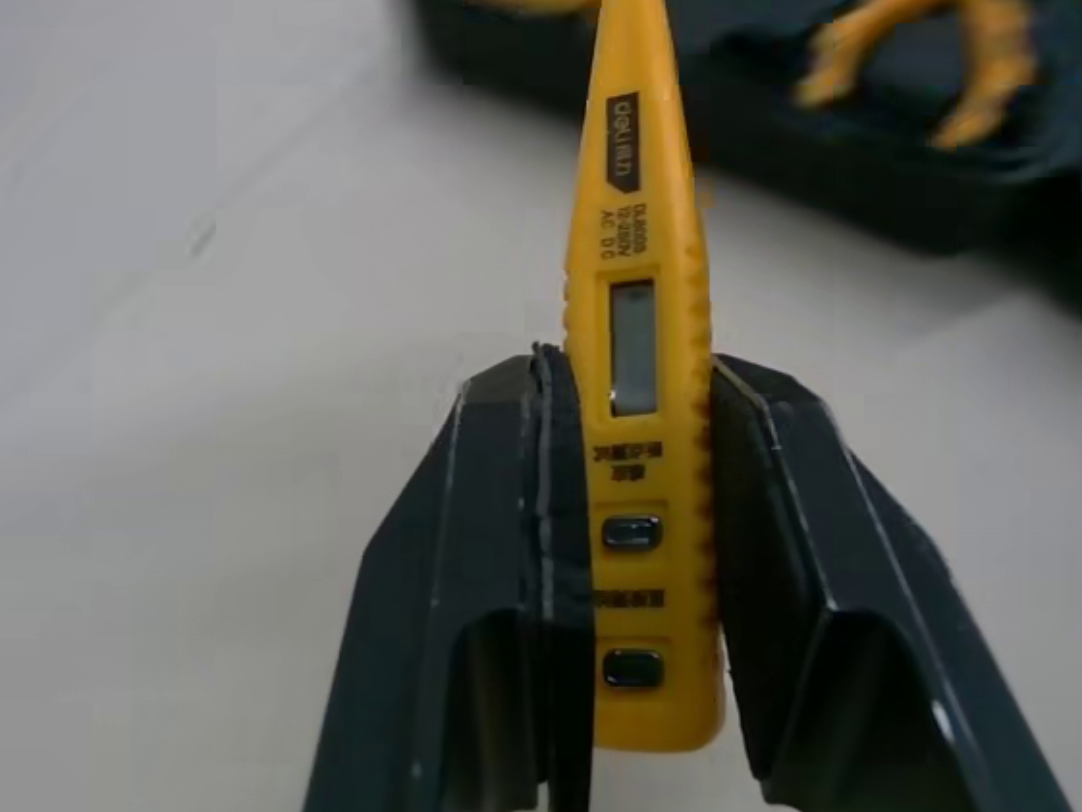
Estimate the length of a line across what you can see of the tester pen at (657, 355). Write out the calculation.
Real span ≈ 1.6 cm
Edge pixels: (569, 360), (709, 353)
Span in pixels = sqrt((709 - 569)^2 + (360 - 353)^2) = 140 px
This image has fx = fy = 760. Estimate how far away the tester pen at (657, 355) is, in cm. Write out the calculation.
Depth = focal length * real span / span in pixels = 760 * 1.6 / 140 = 8.7 cm
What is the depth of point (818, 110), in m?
0.191
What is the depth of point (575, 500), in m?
0.066
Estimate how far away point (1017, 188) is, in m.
0.170
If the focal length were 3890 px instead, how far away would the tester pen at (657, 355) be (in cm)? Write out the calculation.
Depth = focal length * real span / span in pixels = 3890 * 1.6 / 140 = 44.5 cm
